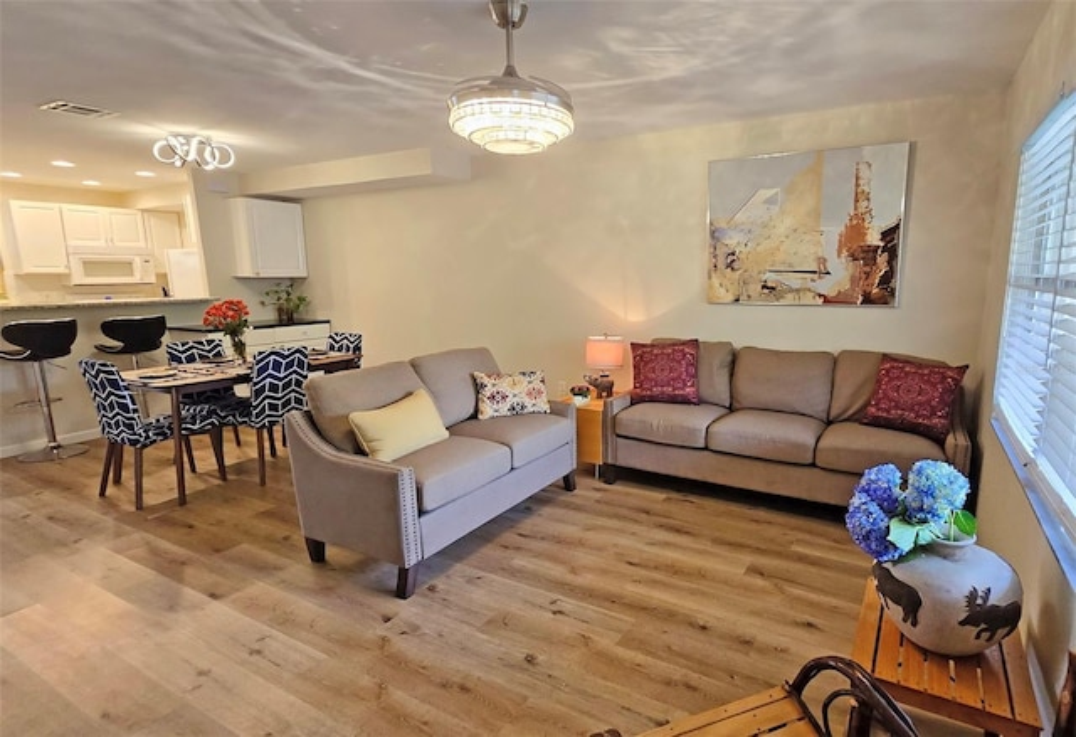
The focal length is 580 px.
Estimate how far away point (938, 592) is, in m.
1.430
